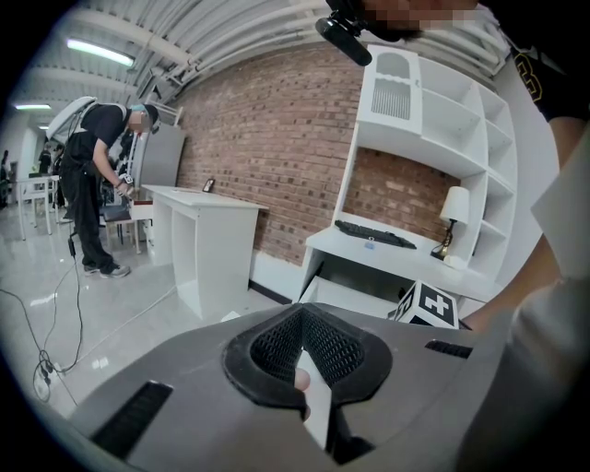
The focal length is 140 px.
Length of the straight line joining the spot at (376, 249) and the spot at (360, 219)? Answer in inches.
About 17.5in
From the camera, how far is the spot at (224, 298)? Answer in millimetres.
About 871mm
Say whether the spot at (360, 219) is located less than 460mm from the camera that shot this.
No
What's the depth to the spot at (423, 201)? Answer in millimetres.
About 682mm
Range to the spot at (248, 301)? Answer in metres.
About 1.034m
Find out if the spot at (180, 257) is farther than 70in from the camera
No
